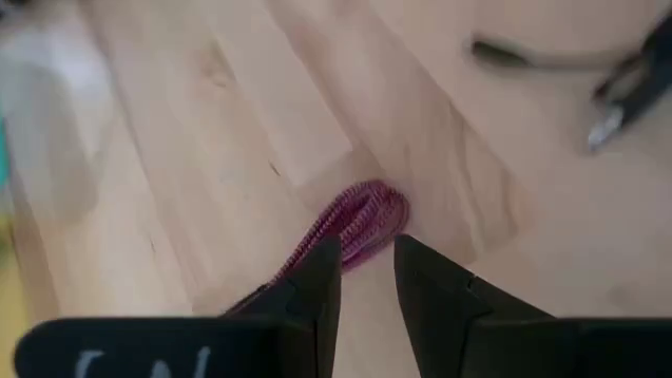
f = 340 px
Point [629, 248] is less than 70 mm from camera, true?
No.
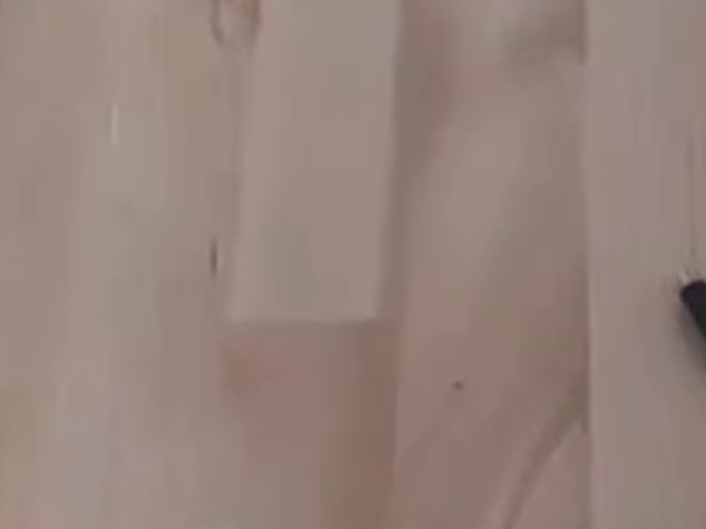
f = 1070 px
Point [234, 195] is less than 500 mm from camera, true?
Yes.
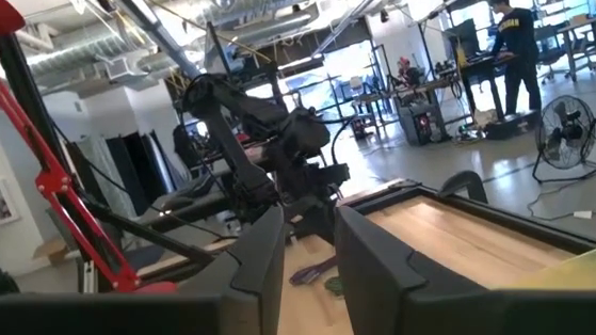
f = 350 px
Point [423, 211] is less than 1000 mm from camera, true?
Yes.
